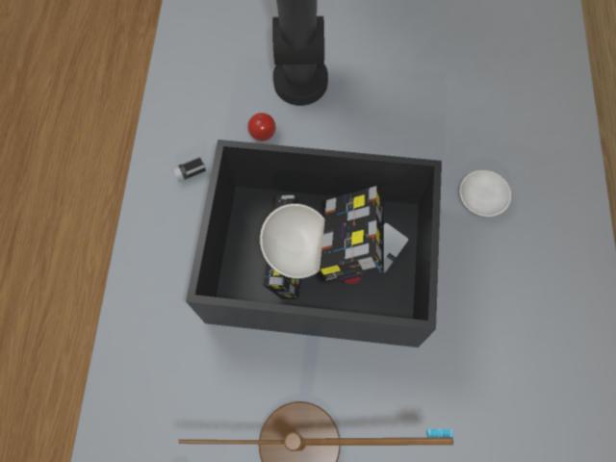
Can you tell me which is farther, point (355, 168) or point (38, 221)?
point (38, 221)

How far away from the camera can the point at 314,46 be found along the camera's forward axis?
109.0cm

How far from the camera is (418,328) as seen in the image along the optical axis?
89.7 centimetres

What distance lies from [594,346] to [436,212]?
40.3cm

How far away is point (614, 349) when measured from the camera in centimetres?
104.0

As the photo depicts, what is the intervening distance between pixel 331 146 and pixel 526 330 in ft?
1.738

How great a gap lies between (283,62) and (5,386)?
1.407 metres

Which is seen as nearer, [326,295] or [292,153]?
[292,153]

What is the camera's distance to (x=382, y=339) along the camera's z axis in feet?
3.316

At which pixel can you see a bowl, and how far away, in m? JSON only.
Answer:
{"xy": [293, 240], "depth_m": 1.017}

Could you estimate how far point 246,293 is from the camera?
1086 millimetres

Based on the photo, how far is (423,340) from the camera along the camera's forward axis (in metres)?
0.977

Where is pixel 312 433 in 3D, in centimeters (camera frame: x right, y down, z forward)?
(0.8, 35.1, 98.2)

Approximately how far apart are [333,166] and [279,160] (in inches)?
3.91

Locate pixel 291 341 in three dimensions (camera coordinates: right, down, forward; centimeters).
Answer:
(-3.1, 20.5, 105.4)

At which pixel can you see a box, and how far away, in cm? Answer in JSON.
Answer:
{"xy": [353, 236], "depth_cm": 91.5}

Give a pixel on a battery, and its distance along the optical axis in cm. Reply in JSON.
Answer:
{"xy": [189, 168], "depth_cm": 115.2}

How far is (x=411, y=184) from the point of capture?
3.499ft

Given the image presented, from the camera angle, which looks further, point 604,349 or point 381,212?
point 604,349

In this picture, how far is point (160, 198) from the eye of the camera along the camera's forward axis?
3.817 feet
